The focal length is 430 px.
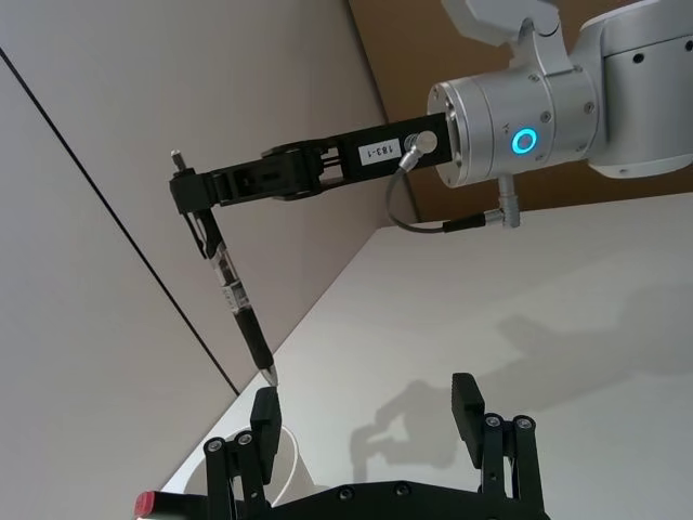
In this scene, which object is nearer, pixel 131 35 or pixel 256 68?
pixel 131 35

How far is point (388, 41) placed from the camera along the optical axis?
2.511 ft

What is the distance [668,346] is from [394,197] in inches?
22.97

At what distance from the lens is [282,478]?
1.095ft

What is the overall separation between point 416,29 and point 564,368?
0.594m

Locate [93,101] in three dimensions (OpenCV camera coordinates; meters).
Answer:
(-0.261, -0.156, 0.433)

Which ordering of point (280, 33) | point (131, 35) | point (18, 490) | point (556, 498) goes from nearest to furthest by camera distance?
point (556, 498)
point (18, 490)
point (131, 35)
point (280, 33)

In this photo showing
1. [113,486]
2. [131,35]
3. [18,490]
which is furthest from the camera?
[131,35]

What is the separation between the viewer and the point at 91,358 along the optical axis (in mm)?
421

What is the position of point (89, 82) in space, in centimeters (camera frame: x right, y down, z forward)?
(-26.4, -17.4, 43.0)

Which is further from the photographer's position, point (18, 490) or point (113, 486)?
point (113, 486)

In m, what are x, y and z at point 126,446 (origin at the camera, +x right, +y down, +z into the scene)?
(-0.233, 0.202, 0.443)

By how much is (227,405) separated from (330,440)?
0.581 feet

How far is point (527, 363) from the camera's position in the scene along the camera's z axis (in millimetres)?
431

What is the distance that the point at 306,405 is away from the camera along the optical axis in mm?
491

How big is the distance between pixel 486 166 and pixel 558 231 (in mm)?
463

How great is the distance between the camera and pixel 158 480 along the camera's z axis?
1.535 ft

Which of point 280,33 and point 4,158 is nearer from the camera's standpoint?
point 4,158

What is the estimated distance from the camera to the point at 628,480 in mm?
305

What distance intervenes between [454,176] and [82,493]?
1.483ft

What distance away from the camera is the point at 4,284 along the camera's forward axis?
1.206ft

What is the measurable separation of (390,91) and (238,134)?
0.365 metres

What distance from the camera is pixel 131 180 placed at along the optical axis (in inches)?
18.17
